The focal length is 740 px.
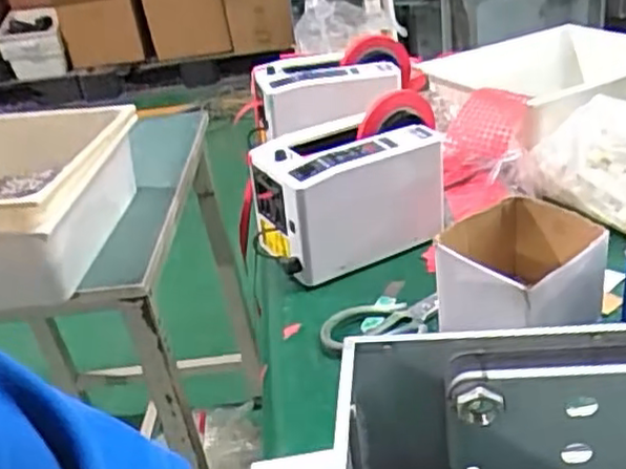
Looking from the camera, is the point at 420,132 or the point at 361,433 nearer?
the point at 361,433

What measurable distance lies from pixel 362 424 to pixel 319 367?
0.789ft

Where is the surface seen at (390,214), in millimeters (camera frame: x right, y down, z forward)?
(96, -25, 907)

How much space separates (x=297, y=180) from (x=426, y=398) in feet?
1.263

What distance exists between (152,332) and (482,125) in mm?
536

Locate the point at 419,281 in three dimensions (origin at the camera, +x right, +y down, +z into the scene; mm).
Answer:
(131, 58, 898)

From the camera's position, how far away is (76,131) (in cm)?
114.3

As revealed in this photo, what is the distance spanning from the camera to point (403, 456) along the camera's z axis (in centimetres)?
54.3

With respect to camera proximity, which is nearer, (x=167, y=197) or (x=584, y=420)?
(x=584, y=420)

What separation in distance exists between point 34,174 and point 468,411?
0.902 meters

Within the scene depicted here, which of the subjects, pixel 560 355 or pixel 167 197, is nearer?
pixel 560 355

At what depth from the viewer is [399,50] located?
4.265 ft

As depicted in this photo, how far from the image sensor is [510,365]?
0.474 m

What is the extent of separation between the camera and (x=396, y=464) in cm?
54.8

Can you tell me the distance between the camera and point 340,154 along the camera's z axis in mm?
853

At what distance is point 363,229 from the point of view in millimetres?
898

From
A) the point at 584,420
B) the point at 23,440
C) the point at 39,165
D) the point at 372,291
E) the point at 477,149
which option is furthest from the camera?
the point at 39,165

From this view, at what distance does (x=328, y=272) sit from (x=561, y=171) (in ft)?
1.052

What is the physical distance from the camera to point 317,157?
864 mm

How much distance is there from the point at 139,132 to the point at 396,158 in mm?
649

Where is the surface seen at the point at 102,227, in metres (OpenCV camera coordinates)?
(-0.289, -0.009, 1.068)

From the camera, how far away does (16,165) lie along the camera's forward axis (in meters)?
1.199

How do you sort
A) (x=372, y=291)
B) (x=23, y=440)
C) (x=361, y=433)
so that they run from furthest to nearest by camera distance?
1. (x=372, y=291)
2. (x=361, y=433)
3. (x=23, y=440)
